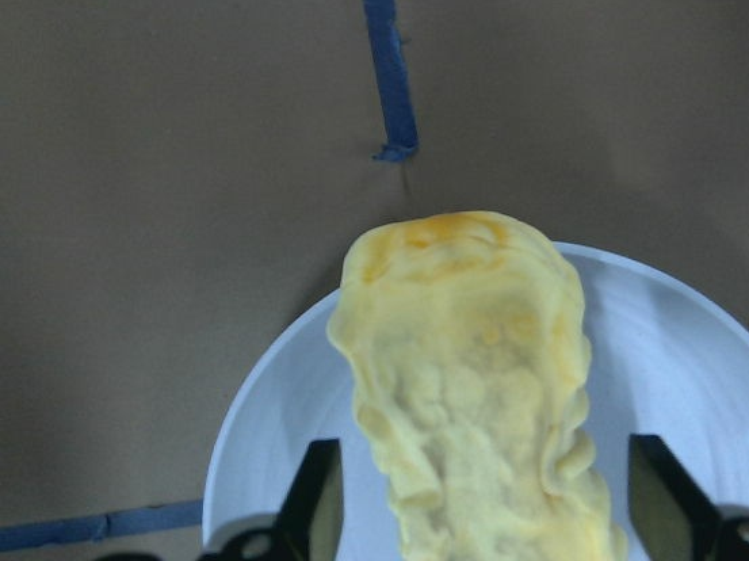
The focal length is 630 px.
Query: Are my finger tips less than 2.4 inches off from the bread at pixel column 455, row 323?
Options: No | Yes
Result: Yes
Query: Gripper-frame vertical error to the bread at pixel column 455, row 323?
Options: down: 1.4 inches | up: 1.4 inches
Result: up: 1.4 inches
